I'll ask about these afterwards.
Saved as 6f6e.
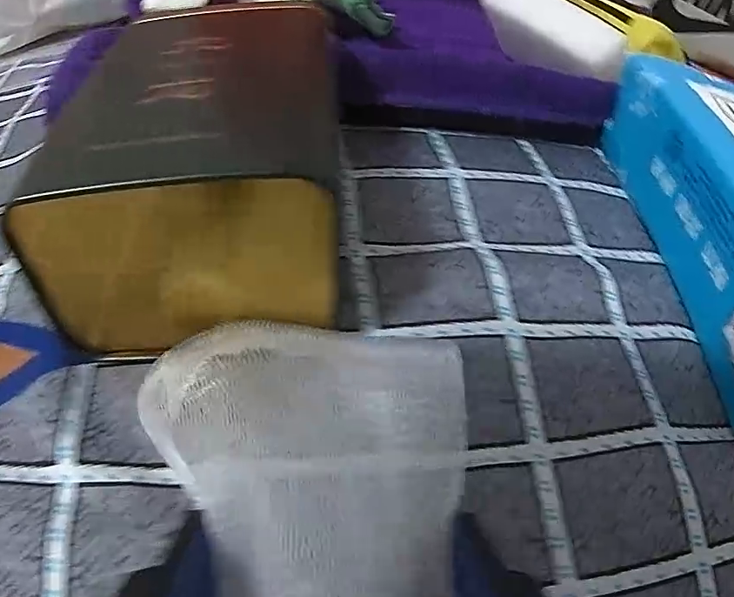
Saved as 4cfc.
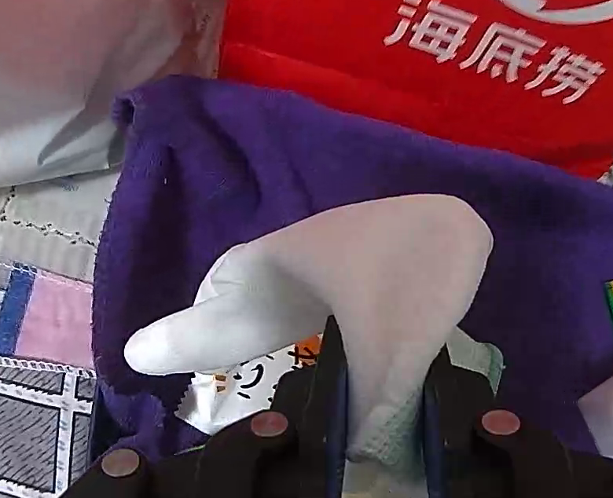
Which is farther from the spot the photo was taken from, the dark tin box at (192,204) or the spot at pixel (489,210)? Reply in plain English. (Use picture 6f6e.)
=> The spot at pixel (489,210), I'd say.
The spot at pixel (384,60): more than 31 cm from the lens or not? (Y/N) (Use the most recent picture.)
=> N
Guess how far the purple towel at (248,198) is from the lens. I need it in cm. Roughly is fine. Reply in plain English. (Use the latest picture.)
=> Looks like 21 cm.
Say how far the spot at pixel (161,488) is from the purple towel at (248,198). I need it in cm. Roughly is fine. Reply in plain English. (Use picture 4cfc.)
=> The distance is about 15 cm.
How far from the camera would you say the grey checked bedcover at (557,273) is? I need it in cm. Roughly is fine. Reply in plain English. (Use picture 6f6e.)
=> That's 18 cm.
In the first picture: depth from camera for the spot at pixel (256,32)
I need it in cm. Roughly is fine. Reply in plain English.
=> Roughly 15 cm from the viewpoint.
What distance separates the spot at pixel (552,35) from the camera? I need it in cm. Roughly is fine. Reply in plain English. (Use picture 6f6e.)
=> About 23 cm.
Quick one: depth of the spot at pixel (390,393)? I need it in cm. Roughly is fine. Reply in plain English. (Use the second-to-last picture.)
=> It's about 13 cm away.
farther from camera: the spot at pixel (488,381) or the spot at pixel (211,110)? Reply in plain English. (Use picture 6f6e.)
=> I'd go with the spot at pixel (488,381).
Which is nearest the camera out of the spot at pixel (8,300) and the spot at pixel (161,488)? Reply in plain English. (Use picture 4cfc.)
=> The spot at pixel (161,488), it seems.
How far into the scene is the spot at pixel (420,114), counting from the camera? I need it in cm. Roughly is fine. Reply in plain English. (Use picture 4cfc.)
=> Close to 21 cm.
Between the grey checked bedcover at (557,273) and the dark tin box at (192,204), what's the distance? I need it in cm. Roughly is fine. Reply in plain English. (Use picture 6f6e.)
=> roughly 13 cm
